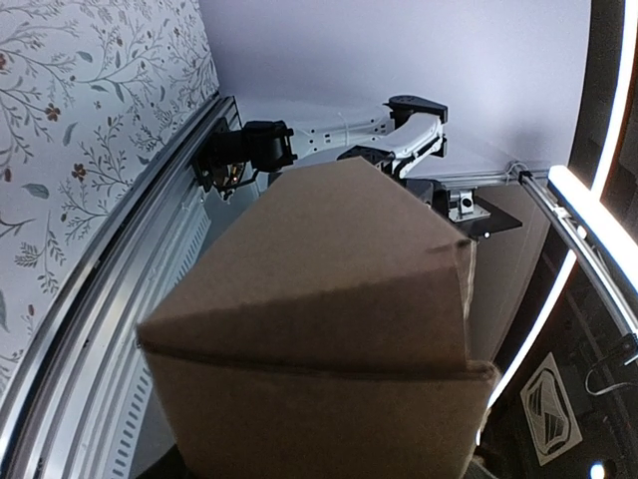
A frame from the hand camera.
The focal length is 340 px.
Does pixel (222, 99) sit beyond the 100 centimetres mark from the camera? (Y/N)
N.
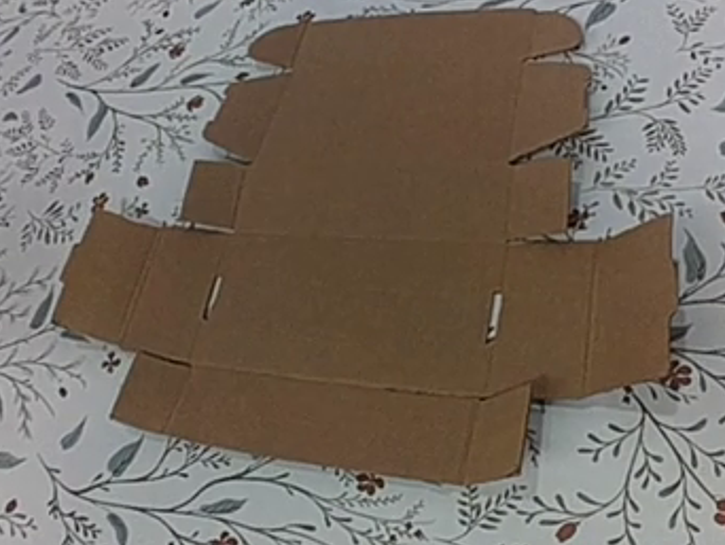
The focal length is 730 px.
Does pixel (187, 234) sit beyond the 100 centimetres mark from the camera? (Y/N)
N.
